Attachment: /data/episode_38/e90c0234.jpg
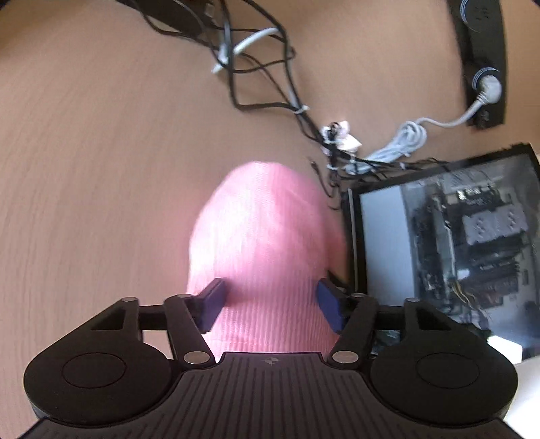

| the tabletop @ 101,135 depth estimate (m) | 0.14 |
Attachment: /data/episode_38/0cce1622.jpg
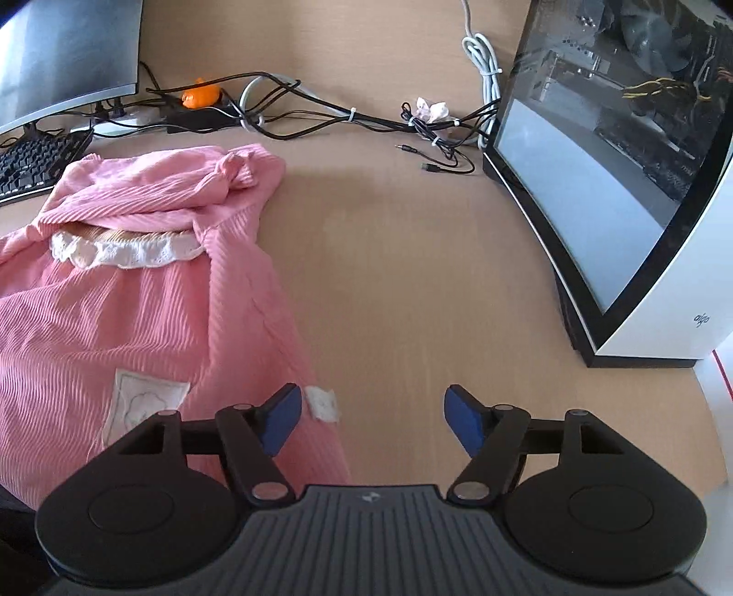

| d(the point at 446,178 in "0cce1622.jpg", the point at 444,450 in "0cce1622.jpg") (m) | 0.35 |
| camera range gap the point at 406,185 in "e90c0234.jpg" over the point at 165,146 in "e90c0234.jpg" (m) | 0.23 |
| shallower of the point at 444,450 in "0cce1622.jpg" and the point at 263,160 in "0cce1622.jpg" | point at 444,450 in "0cce1622.jpg" |
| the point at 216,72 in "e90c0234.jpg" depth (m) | 0.25 |
